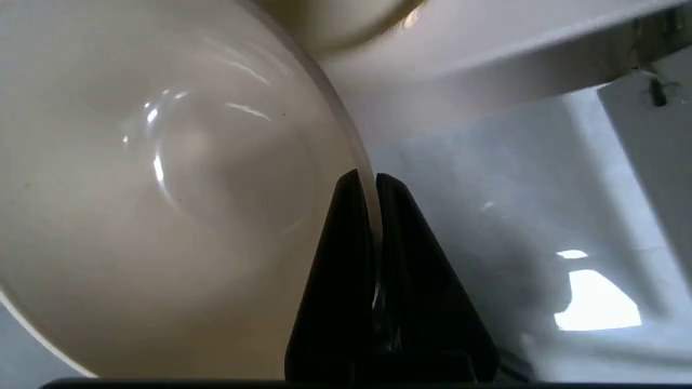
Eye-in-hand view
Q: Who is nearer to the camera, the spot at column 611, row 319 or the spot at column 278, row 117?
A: spot at column 278, row 117
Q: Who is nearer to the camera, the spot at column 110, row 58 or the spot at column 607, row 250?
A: spot at column 110, row 58
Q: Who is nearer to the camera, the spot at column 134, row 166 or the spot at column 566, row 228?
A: spot at column 134, row 166
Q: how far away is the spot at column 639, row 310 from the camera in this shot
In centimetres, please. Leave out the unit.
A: 50.9
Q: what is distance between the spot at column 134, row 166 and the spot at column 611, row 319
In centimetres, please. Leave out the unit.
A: 63.9
